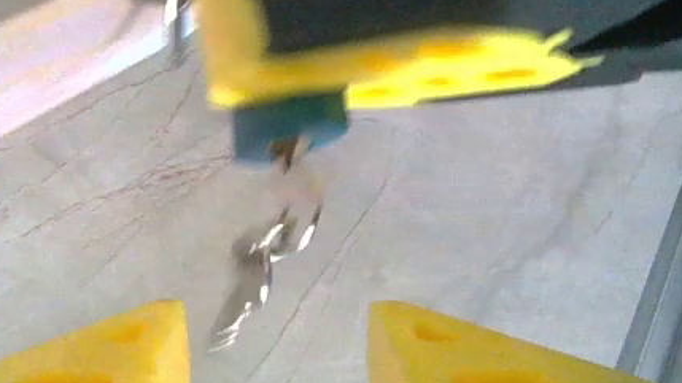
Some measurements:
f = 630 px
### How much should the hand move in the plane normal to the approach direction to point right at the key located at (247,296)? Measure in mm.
It's 8 mm to the left and 51 mm down.

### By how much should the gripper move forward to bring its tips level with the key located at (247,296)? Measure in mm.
Around 62 mm to go.

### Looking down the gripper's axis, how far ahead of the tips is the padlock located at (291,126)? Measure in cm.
Close to 2.5 cm.

